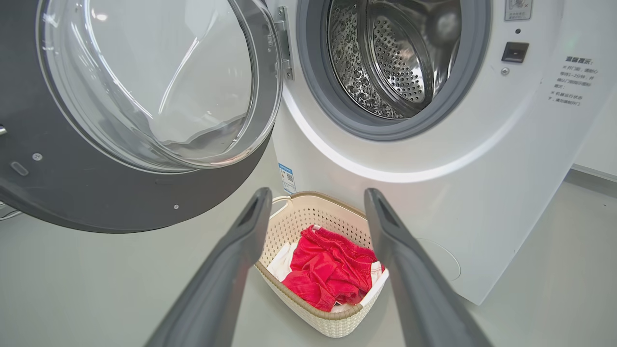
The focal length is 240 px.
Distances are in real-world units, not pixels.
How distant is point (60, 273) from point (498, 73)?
107.2 centimetres

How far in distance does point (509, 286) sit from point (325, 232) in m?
0.410

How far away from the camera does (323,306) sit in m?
0.406

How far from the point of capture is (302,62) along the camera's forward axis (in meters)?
0.465

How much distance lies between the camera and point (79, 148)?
0.240 metres

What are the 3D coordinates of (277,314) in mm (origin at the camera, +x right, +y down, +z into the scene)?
(-56, 299, 492)

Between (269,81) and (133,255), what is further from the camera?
(133,255)

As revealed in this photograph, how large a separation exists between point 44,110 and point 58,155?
0.146 ft

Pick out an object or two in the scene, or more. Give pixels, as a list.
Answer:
- drum (391, 62)

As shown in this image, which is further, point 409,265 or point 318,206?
point 318,206

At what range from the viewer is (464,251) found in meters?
0.403

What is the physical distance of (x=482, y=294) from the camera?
421 millimetres

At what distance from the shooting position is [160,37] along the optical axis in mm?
287

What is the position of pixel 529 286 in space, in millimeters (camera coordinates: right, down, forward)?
(481, 246, 484)

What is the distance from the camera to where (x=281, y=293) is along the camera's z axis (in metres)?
0.411

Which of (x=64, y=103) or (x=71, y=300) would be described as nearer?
(x=64, y=103)

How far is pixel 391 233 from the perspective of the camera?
0.078m

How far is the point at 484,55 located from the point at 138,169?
44.4cm
